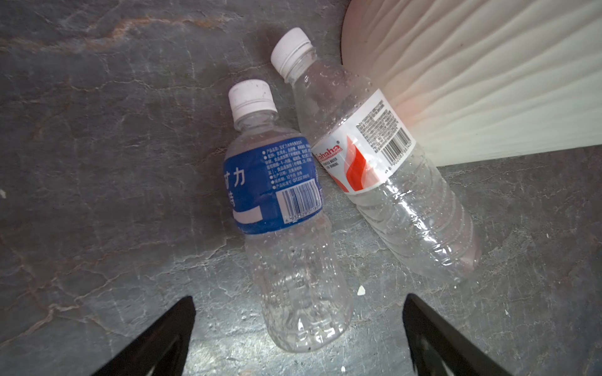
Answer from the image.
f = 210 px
Which way in the image should the gripper move, vertically, to back off from the red-and-white-labelled bottle near <375, 156>? Reply with up or down. Answer: down
For alignment with the gripper, which side of the frame should the red-and-white-labelled bottle near <375, 156> be shifted toward? Answer: left
where is the red-and-white-labelled bottle near <375, 156> relative to the blue-labelled bottle near <286, 208> in camera left/right, up/down, forward/back terms? A rough figure will do. Answer: right 6 centimetres / up 3 centimetres / forward 3 centimetres
